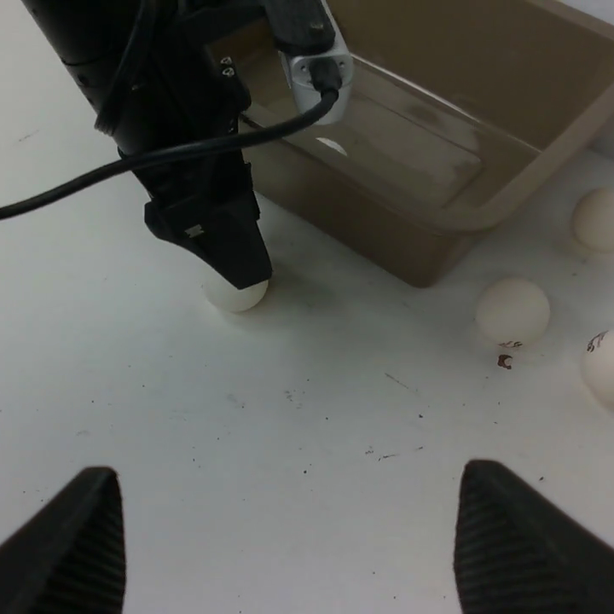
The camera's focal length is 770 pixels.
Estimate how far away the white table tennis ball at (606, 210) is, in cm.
48.9
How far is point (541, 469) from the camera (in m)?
0.406
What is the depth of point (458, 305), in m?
0.470
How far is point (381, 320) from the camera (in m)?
0.462
